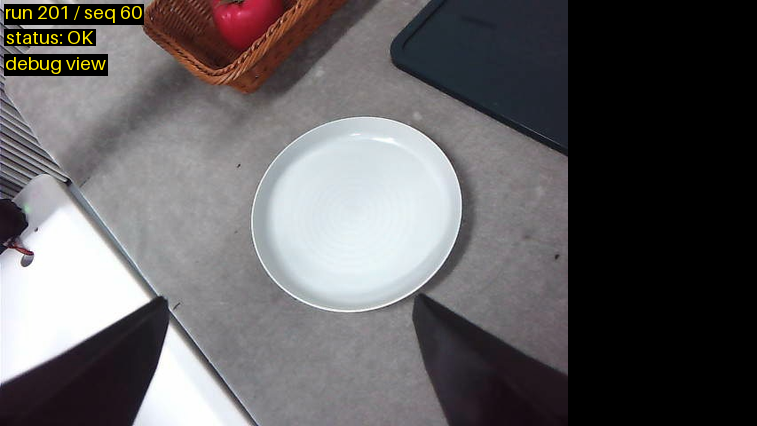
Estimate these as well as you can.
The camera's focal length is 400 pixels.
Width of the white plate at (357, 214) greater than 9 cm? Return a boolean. True
